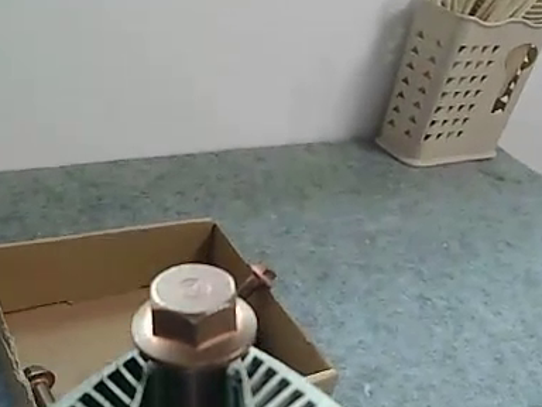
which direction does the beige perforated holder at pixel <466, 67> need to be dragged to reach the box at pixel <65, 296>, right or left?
left
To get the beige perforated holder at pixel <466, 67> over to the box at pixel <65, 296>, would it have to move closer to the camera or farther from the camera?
closer
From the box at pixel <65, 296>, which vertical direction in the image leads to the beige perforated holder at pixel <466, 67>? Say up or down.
up
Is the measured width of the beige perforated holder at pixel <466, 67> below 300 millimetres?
Yep
